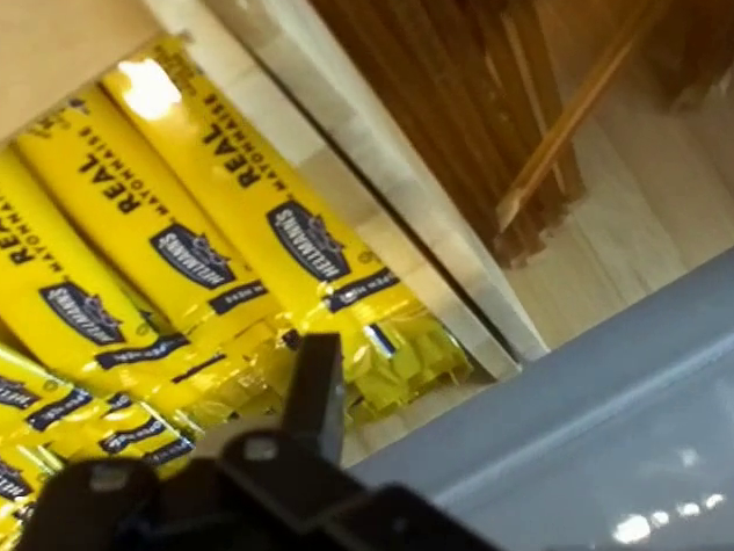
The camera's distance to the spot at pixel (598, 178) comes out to 26 cm.
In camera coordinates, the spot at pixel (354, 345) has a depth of 22 cm.
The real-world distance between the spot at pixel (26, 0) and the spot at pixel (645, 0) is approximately 17 cm.
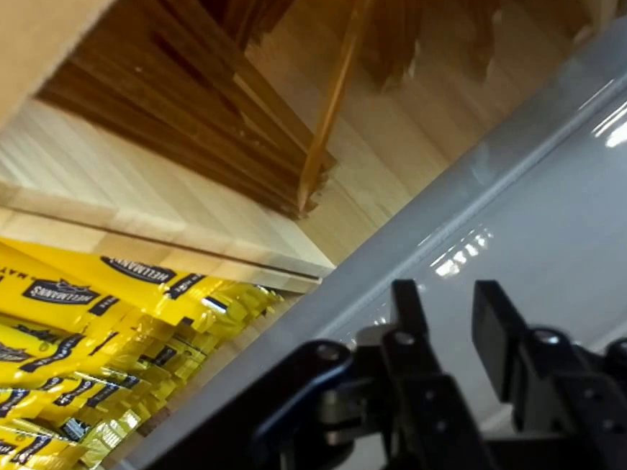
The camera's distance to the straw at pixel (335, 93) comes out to 24 cm.
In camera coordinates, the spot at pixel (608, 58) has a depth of 25 cm.
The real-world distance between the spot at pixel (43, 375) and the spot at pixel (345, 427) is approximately 14 cm.
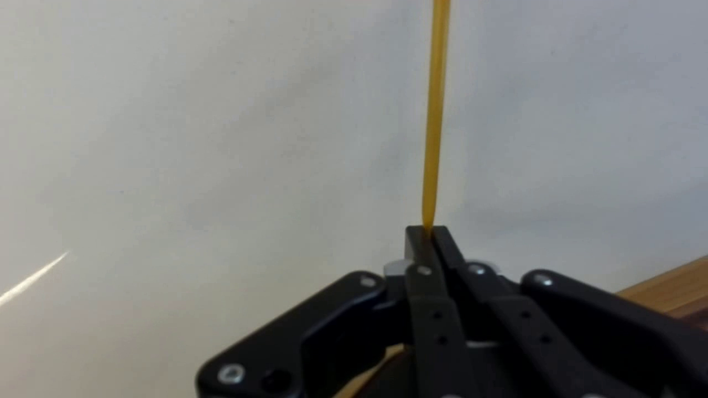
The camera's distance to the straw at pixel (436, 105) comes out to 17 cm.
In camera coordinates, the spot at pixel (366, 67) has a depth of 17 cm.
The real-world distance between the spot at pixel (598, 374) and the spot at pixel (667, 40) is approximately 16 cm.
